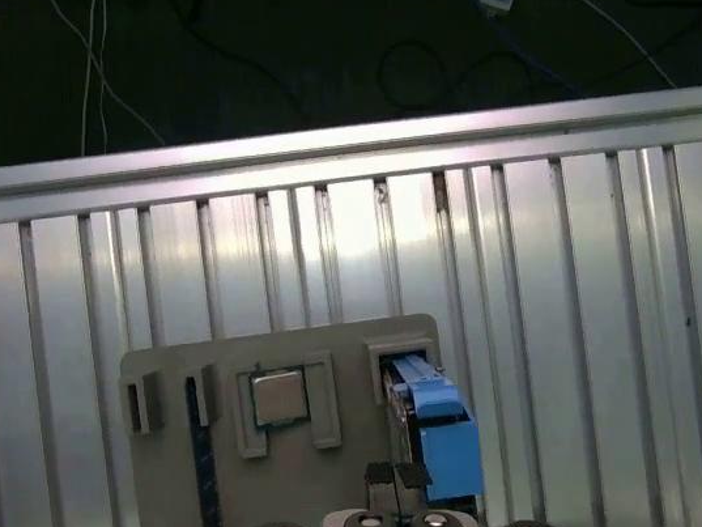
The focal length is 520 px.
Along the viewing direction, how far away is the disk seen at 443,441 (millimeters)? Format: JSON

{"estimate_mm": 184}

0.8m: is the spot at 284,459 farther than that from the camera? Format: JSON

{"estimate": false}

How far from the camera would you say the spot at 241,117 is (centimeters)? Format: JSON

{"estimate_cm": 120.4}

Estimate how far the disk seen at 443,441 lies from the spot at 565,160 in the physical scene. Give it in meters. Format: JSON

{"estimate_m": 0.245}

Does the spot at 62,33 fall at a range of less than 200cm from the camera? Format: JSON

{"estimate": true}

